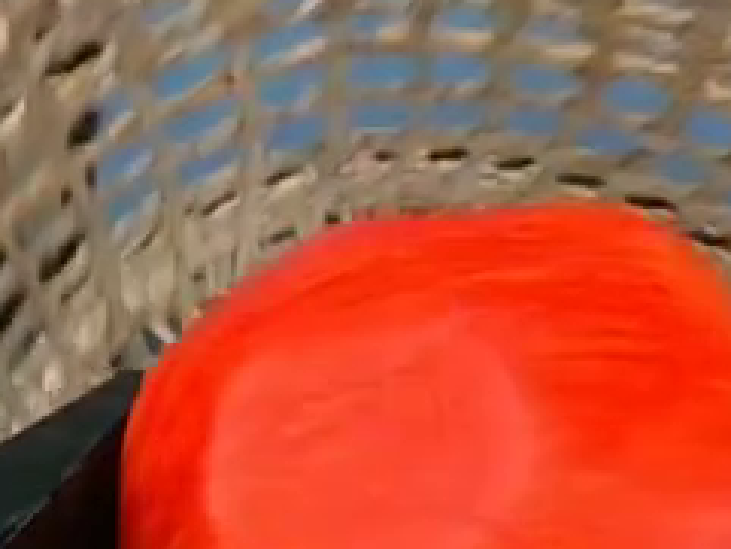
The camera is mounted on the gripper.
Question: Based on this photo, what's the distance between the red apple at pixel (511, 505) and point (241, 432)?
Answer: 2.1 centimetres

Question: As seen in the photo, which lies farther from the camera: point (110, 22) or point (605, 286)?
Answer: point (110, 22)

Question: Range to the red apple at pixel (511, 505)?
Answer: 6.8 centimetres

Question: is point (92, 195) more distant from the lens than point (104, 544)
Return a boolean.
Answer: true

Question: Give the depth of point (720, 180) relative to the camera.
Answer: 28.1 centimetres

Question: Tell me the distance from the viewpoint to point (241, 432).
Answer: 7.5 centimetres

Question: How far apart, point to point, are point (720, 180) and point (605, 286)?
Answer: 21.6 centimetres

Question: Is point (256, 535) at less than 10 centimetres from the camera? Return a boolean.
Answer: true

